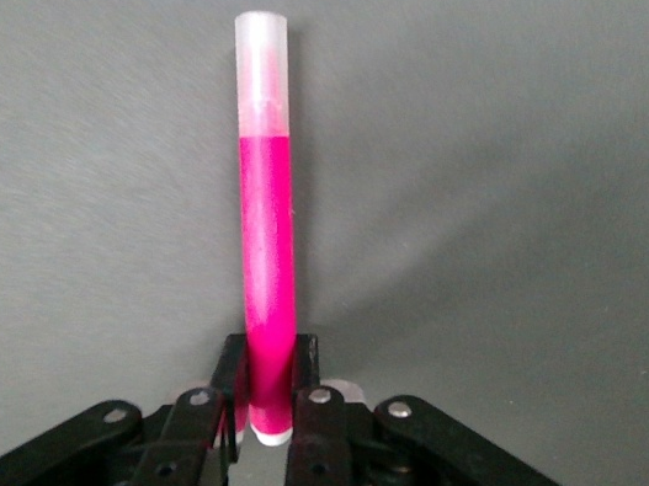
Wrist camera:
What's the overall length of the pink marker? 5.0 inches
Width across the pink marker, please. 0.6 inches
